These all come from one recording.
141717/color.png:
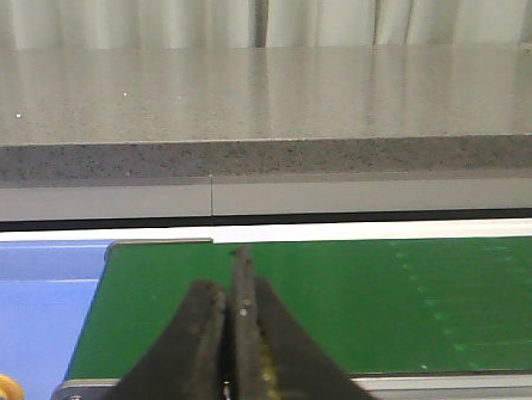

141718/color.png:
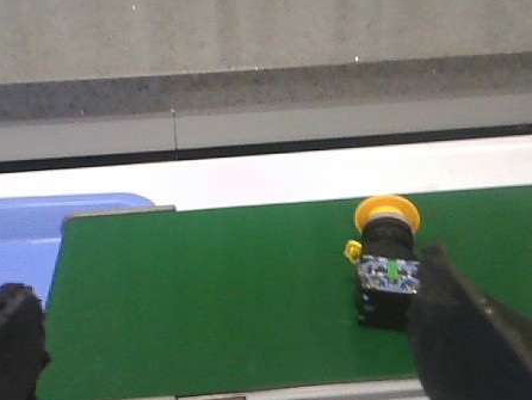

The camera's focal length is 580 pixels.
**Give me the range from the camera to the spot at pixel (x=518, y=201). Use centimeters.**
41.9 cm.

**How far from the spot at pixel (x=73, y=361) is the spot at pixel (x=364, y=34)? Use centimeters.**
44.5 cm.

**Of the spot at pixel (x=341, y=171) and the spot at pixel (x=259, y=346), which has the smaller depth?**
The spot at pixel (x=259, y=346).

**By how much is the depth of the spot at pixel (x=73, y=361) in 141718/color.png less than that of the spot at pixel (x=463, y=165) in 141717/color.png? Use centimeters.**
31.0 cm.

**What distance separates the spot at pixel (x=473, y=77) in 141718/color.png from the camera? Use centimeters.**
57.0 cm.

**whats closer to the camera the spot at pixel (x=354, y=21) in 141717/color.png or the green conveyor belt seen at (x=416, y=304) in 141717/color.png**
The green conveyor belt seen at (x=416, y=304) in 141717/color.png.

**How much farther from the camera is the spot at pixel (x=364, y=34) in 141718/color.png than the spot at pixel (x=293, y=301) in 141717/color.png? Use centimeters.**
23.8 cm.

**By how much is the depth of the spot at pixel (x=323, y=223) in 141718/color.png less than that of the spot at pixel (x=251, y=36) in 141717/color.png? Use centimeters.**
73.9 cm.

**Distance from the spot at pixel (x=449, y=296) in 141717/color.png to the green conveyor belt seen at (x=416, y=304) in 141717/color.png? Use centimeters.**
2.5 cm.

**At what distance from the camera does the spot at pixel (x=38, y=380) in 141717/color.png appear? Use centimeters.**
39.5 cm.

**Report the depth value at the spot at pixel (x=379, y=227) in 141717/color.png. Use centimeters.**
62.5 cm.

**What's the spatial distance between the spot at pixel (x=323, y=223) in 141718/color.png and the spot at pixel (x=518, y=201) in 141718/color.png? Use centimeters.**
13.8 cm.

